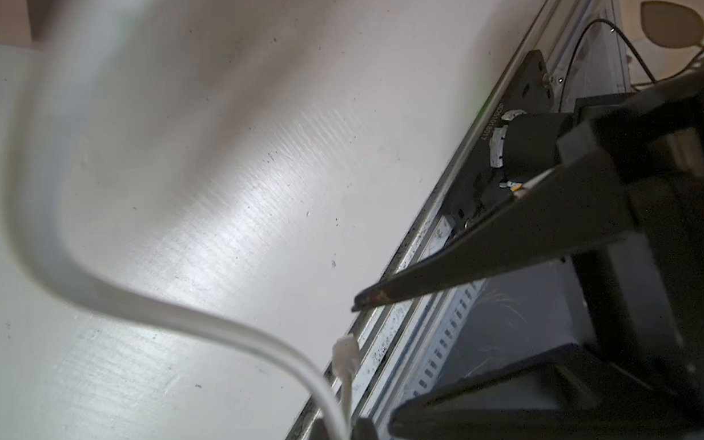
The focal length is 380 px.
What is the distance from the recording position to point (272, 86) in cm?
22.4

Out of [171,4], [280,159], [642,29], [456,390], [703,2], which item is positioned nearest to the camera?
[456,390]

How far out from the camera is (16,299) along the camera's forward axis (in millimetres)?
164

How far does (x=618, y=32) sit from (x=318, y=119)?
0.508m

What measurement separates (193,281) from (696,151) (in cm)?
21.7

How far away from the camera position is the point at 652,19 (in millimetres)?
523

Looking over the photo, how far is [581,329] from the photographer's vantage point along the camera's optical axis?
138mm

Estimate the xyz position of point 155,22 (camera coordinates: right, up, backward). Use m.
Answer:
(-0.094, 0.088, -0.180)

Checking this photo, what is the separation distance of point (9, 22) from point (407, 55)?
23.3 cm

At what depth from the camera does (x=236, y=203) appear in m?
0.222

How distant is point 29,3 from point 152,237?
4.04 inches

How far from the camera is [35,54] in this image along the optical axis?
156mm

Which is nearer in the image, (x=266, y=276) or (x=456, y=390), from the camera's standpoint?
(x=456, y=390)

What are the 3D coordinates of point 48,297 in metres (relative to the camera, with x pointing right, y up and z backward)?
(-0.139, -0.033, -0.171)

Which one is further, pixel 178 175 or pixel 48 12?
pixel 178 175

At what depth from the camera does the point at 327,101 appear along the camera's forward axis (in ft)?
0.823

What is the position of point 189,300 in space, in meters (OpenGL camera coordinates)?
(-0.092, -0.043, -0.214)

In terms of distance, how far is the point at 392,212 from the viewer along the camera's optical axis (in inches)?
12.17

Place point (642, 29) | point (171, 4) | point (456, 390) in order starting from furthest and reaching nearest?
point (642, 29) → point (171, 4) → point (456, 390)

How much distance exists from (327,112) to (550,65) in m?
0.311

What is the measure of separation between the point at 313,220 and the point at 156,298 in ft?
0.345

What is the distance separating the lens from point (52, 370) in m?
0.177

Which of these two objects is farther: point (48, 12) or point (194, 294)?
point (194, 294)
